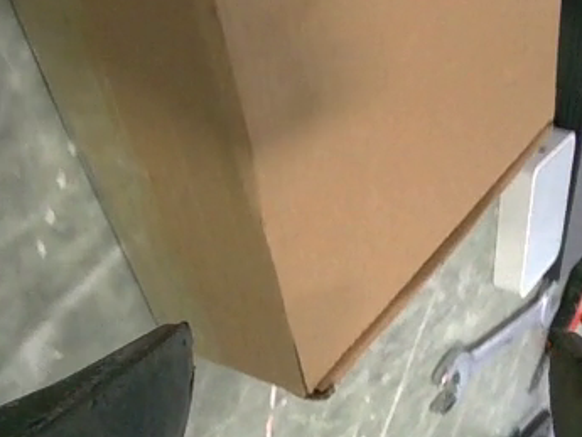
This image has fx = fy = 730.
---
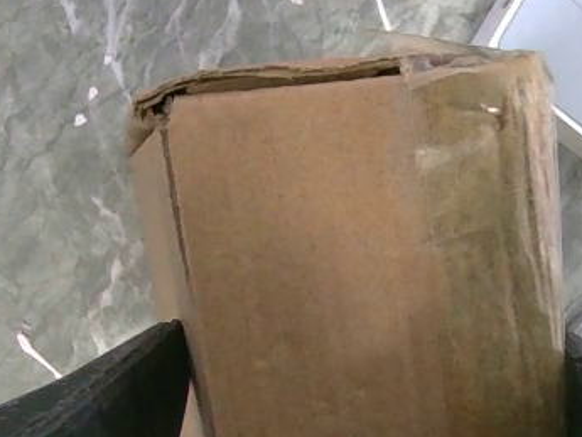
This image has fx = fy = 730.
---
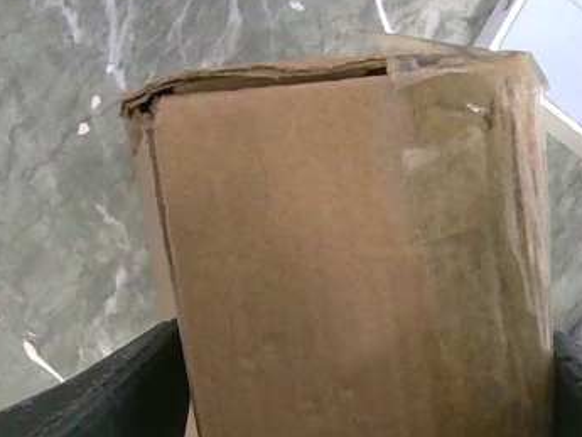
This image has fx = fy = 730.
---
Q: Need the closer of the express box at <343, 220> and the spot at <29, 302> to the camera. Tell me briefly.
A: The express box at <343, 220>.
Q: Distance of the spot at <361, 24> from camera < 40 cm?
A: yes
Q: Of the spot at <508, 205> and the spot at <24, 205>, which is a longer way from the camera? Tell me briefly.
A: The spot at <24, 205> is the farther one.
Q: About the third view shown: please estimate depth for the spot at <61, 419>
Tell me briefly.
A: The spot at <61, 419> sits about 9.7 cm away.
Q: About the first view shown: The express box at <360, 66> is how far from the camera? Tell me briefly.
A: About 18.8 cm.
